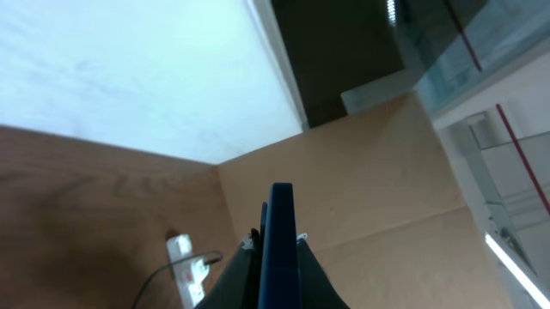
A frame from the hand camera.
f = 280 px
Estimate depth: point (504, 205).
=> 267.7 cm
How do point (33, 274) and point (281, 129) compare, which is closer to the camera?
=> Point (33, 274)
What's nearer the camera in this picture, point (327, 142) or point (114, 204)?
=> Point (114, 204)
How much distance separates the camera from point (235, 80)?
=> 46.0 cm
